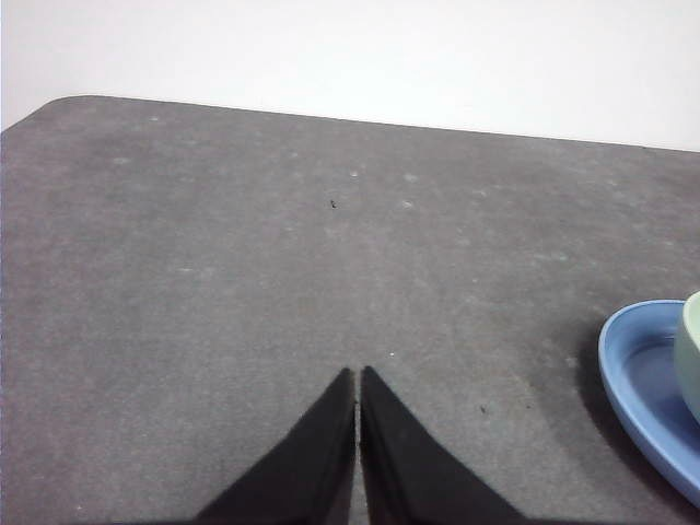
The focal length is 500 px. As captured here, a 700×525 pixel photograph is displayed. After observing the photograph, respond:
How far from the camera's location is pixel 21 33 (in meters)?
0.610

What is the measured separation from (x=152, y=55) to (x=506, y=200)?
0.480 meters

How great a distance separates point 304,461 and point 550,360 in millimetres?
278

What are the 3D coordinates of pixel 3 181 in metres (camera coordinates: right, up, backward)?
(-0.310, 0.072, -0.436)

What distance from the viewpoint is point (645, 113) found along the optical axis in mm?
752

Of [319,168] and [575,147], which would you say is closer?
[319,168]

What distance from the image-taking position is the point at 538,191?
0.569 m

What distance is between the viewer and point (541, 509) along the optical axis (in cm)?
23.2

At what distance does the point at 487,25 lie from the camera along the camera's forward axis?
0.661 meters

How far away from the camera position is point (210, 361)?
0.285 meters

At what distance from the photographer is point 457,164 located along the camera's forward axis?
61.3 centimetres

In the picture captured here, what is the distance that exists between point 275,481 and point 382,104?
2.234 feet

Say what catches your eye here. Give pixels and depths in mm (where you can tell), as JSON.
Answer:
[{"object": "blue plate", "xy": [639, 377], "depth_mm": 316}, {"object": "green bowl", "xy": [691, 350]}]

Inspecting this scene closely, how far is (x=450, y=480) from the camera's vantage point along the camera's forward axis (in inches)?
2.92

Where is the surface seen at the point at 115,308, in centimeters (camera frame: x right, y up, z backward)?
(-15.2, -2.9, -31.3)

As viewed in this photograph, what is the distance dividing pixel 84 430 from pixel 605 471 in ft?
0.846

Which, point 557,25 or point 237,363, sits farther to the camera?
point 557,25

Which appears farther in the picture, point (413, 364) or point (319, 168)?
point (319, 168)
